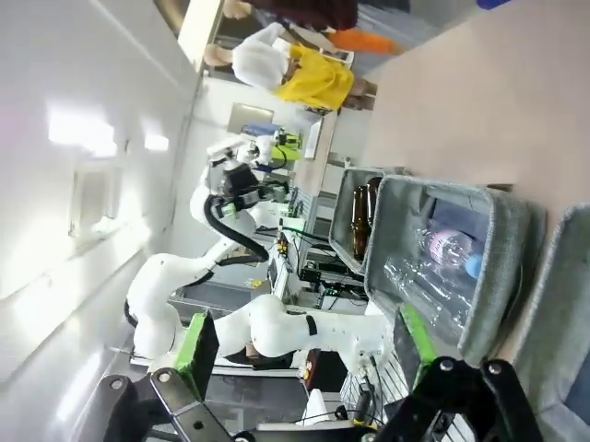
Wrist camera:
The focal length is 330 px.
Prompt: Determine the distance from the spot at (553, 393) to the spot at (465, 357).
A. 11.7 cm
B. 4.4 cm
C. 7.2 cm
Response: A. 11.7 cm

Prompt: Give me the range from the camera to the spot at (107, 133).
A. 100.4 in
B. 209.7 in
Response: A. 100.4 in

